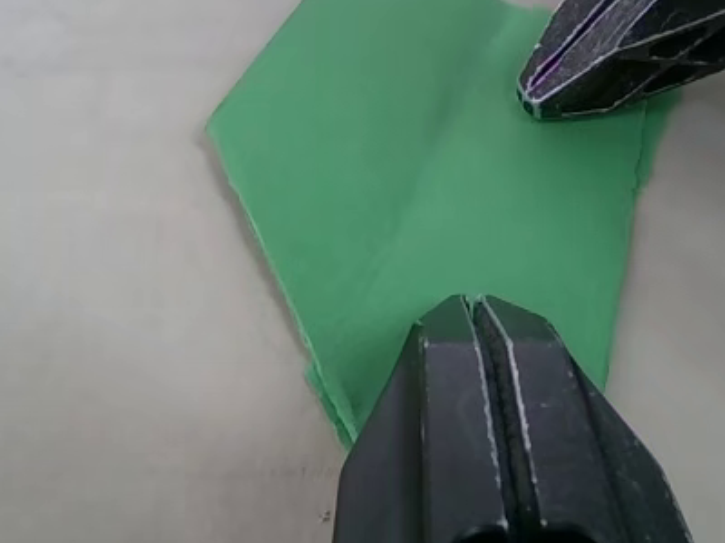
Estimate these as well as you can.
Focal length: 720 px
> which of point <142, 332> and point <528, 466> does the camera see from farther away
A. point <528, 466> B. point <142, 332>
B.
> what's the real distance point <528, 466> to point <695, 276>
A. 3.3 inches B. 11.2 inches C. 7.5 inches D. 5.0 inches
A.
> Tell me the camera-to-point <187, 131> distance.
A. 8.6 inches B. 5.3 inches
B.
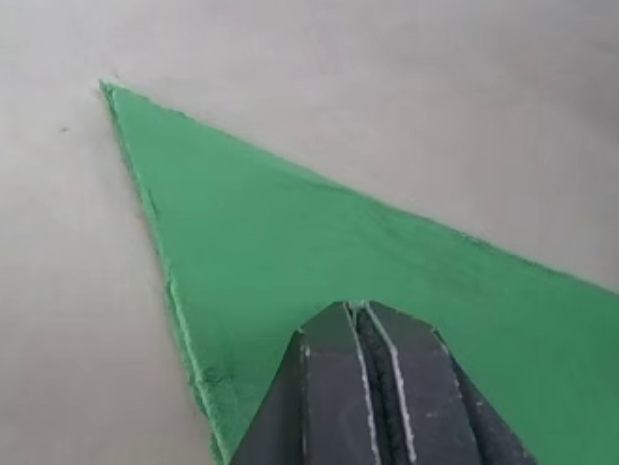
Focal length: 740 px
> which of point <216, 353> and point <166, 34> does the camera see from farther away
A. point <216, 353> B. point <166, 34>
B.
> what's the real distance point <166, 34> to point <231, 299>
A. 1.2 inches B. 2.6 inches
B.
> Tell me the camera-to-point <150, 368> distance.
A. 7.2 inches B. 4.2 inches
B.
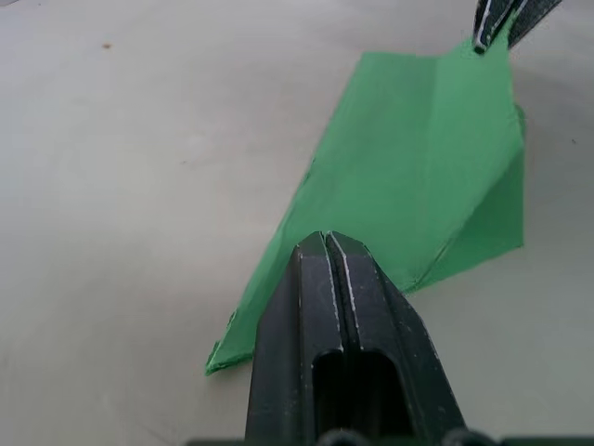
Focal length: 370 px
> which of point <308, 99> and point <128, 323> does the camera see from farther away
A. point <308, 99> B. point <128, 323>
A.
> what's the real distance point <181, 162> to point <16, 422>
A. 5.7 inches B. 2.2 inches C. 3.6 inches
C.
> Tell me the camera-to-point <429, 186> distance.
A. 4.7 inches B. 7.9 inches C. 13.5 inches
A.
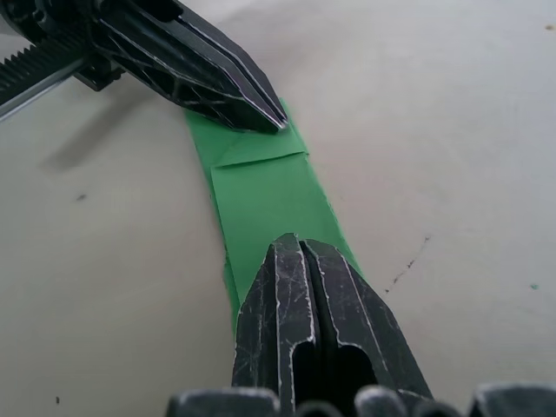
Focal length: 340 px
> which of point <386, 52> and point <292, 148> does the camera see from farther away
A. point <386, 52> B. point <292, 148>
A.
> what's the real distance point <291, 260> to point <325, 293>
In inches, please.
0.4 inches
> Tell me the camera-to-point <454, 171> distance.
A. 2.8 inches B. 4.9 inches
B.
